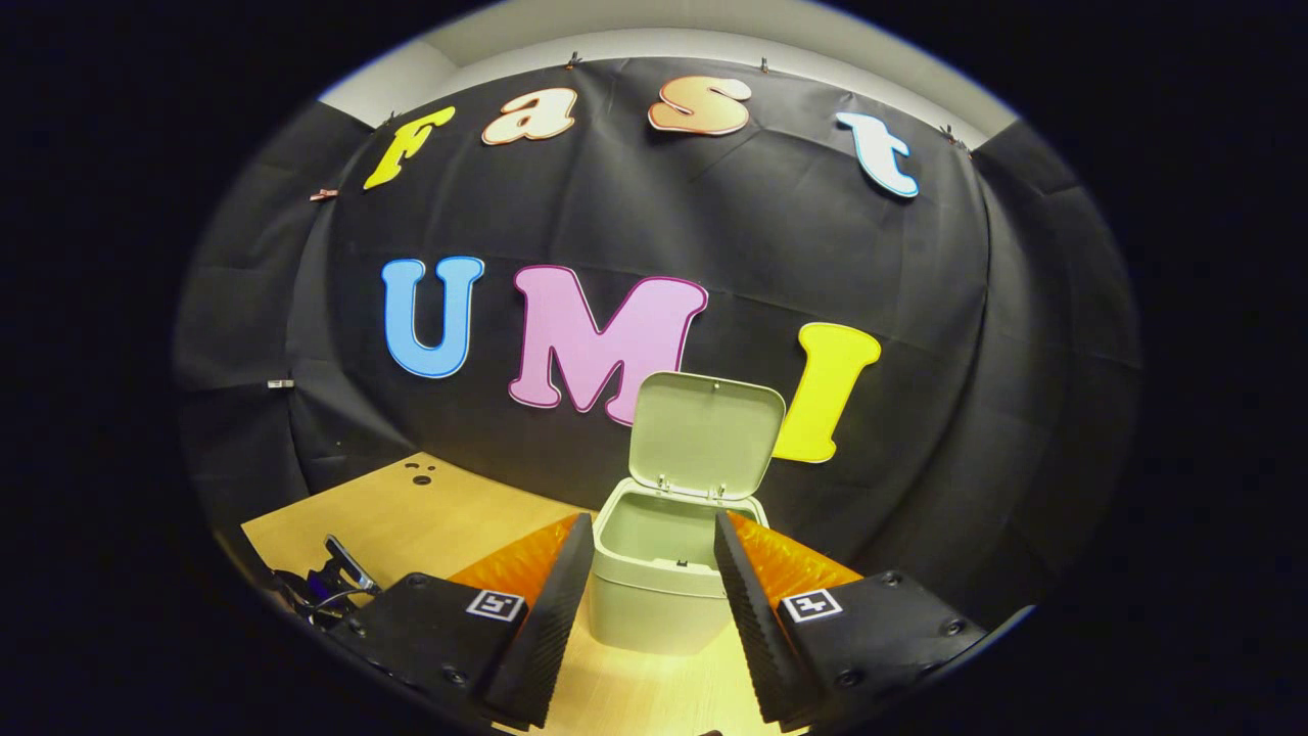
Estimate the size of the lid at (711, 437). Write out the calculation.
Physical size ≈ 18.7 cm
Edge pixels: (632, 424), (773, 448)
Size in the image = √((773 − 632)² + (448 − 424)²) = 143 px
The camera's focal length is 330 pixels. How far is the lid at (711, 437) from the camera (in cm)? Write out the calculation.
Distance = focal length × physical size ÷ size in the image = 330 × 18.7 ÷ 143 = 43.2 cm
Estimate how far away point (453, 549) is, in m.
0.49
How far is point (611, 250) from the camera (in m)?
0.50
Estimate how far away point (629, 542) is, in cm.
48.7
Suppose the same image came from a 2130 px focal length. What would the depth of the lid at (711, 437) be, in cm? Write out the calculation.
Distance = focal length × physical size ÷ size in the image = 2130 × 18.7 ÷ 143 = 278.5 cm
